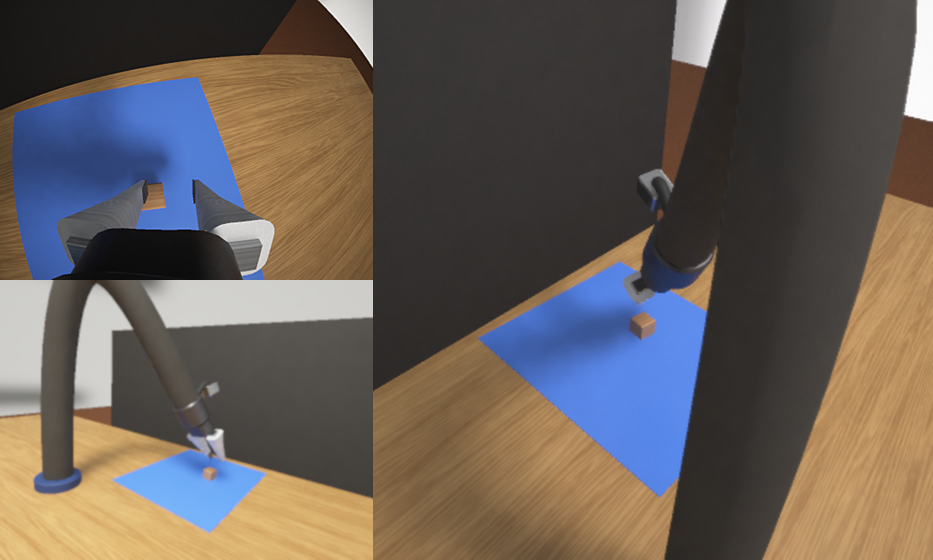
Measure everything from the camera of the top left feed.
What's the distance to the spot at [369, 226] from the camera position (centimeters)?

Approximately 26 centimeters.

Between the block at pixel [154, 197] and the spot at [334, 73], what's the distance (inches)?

roughly 21 inches

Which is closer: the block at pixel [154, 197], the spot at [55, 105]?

Pretty sure it's the block at pixel [154, 197].

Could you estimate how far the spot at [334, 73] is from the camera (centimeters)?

Its depth is about 39 centimeters.

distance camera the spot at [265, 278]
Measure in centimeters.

Roughly 19 centimeters from the viewpoint.

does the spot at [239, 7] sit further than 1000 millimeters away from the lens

no

